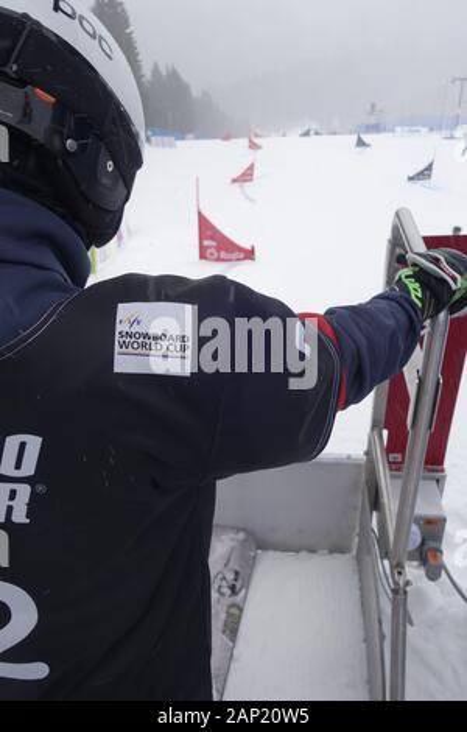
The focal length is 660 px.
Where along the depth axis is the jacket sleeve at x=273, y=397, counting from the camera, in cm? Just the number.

95.4

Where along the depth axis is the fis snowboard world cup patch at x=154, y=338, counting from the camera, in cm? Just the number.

91.1

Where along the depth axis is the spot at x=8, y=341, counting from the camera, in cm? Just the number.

87.5

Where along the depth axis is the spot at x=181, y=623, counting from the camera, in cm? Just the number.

115.4

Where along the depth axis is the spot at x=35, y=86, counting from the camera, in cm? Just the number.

104.9

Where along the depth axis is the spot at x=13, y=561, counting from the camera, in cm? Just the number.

95.8

